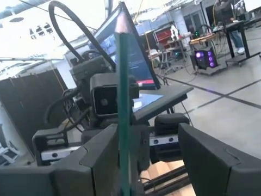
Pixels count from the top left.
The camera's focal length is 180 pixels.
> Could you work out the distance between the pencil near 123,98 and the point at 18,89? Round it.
It comes to 4.3 m.
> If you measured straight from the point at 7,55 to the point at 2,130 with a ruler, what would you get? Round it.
Roughly 1.7 m in a straight line.
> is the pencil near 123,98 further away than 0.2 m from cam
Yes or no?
no
